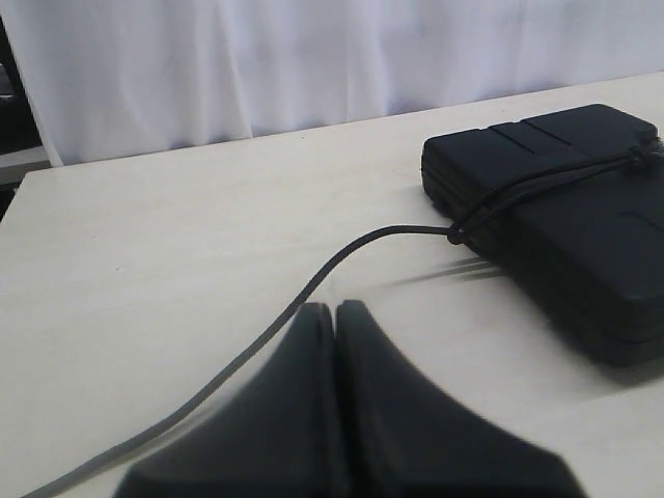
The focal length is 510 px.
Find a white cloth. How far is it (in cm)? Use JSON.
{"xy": [128, 77], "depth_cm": 60.2}
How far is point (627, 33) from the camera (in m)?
0.735
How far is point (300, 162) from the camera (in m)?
0.617
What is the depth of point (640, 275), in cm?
31.6
